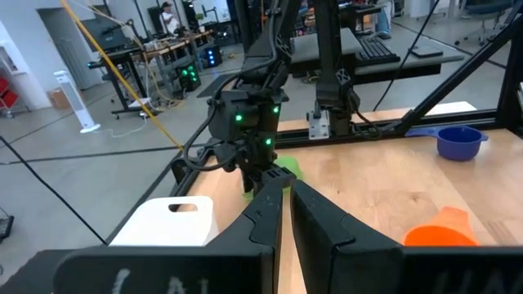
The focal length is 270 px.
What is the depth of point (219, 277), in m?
0.036
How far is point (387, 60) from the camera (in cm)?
96.8
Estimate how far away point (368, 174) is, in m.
0.544
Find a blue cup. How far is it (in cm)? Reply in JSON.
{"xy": [460, 139], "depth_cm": 54.2}
